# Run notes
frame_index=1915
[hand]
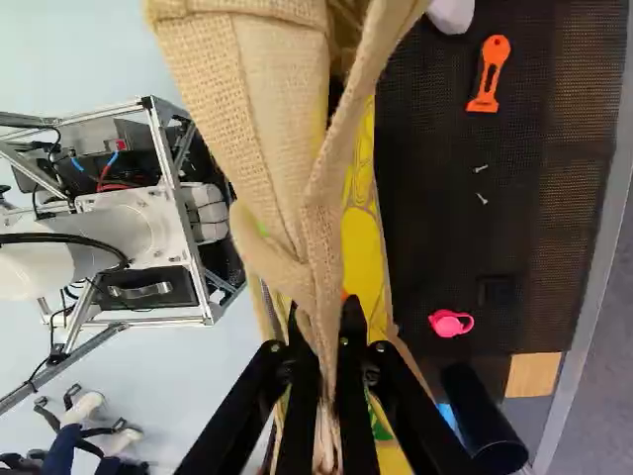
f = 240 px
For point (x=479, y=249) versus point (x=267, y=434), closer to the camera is point (x=479, y=249).
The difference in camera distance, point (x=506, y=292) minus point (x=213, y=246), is -0.33 m.
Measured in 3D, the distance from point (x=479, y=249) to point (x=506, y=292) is 0.11 m.
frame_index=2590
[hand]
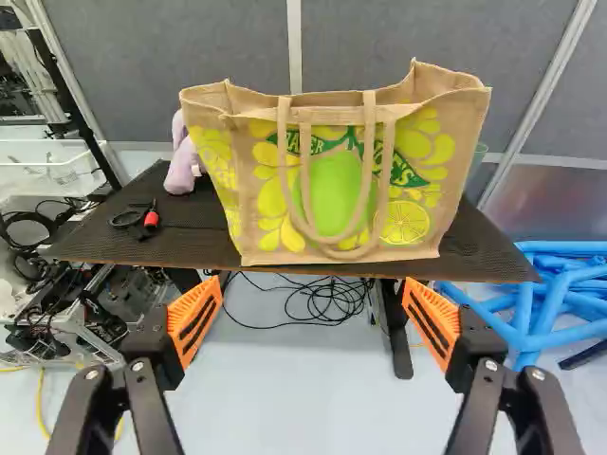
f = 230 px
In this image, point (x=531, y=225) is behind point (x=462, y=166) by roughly 0.72 m.
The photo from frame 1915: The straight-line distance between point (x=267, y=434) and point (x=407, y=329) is 1.51 m.
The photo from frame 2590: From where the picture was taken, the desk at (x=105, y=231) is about 0.52 m away.
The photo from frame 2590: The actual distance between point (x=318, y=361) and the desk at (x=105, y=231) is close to 0.78 m.
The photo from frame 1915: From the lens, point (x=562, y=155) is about 0.36 m away.
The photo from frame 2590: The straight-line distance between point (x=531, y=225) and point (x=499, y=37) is 0.84 m.
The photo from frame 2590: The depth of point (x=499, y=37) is 0.67 m.
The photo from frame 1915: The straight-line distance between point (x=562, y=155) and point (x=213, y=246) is 0.86 m.
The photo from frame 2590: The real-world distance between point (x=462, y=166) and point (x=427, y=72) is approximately 0.17 m.
